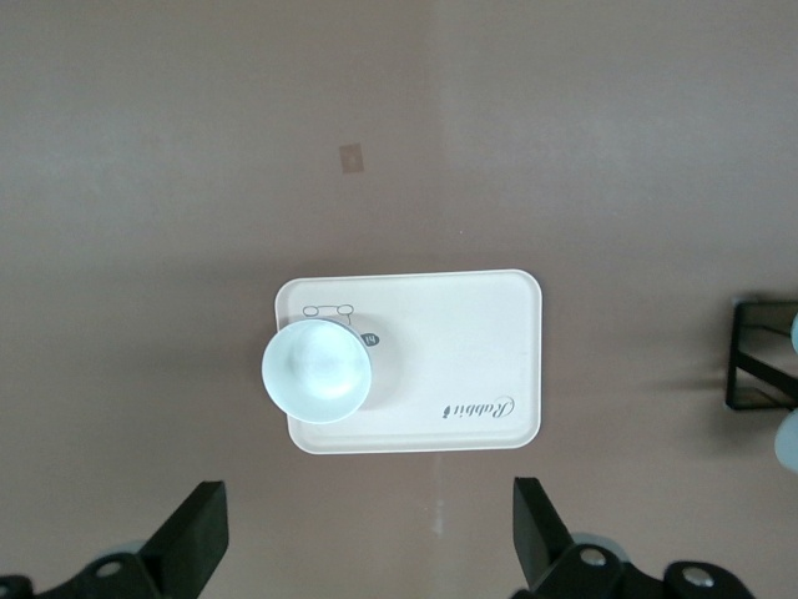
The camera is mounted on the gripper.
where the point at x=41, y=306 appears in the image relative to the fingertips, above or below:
Above
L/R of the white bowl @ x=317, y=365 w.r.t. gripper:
Left
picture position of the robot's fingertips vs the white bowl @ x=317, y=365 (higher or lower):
Lower
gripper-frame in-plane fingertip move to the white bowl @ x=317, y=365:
Left 9.0 centimetres, down 4.3 centimetres
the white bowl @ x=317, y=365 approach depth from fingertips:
39.7 centimetres
